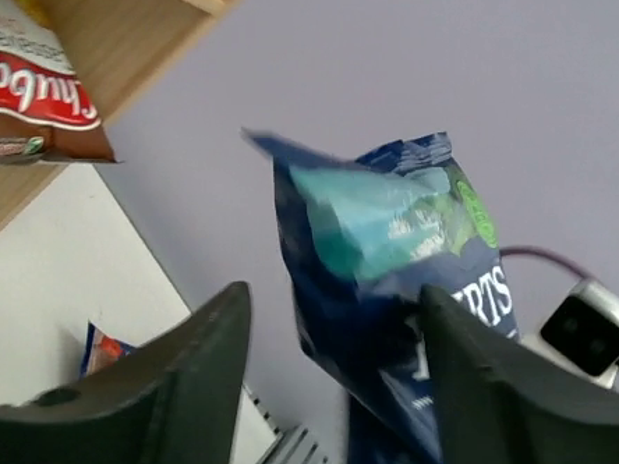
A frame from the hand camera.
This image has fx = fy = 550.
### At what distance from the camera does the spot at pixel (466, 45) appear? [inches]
31 inches.

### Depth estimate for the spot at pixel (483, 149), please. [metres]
0.81 metres.

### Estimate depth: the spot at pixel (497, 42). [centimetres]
79 centimetres.

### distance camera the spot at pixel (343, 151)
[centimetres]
87 centimetres.

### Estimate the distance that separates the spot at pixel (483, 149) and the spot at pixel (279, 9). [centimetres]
40 centimetres.

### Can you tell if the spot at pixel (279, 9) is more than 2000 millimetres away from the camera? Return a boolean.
False

